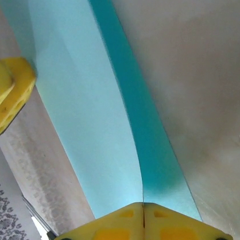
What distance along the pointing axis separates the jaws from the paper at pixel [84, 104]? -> 4.7 centimeters
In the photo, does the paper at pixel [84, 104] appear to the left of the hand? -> Yes
